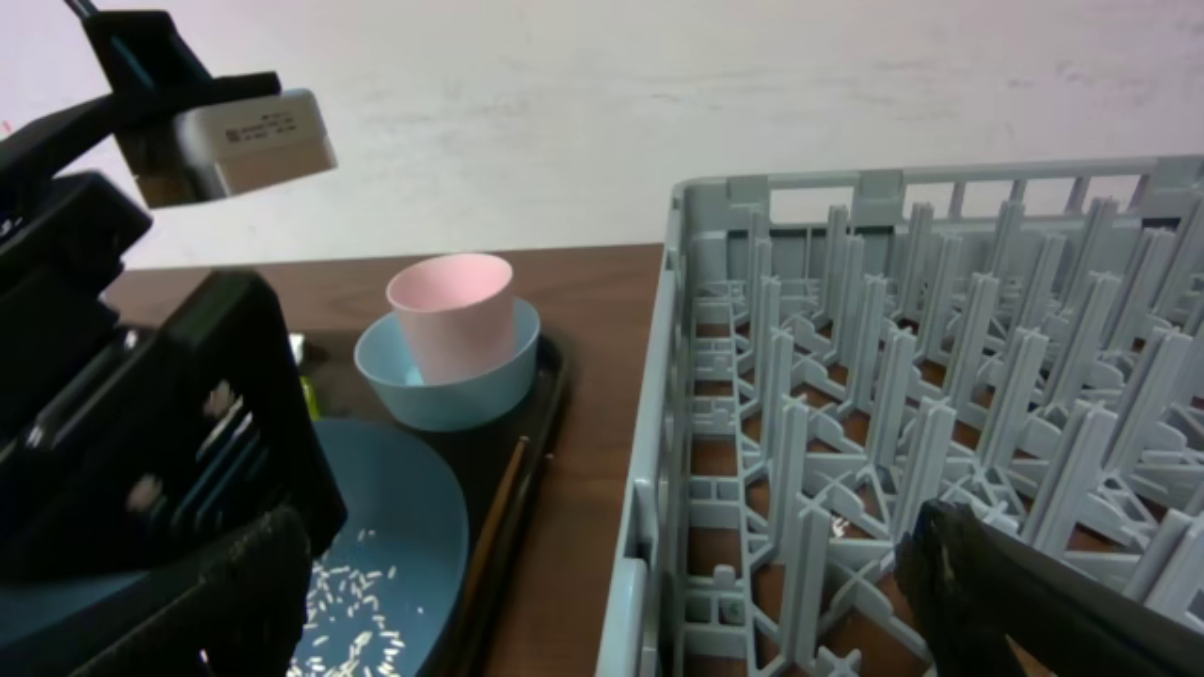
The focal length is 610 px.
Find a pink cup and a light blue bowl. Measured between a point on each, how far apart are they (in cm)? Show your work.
Pink cup: pixel (433, 292), depth ~ 38.8 cm
Light blue bowl: pixel (458, 405), depth ~ 36.2 cm
Offset in the image plane ~ 7.2 cm
Depth offset = 38.8 - 36.2 = 2.6 cm
Distance = sqrt(offset in the image plane**2 + depth offset**2) = sqrt(7.2**2 + 2.6**2) = 7.7 cm
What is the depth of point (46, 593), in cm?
9.8
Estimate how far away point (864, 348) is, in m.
0.332
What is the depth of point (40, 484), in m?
0.097
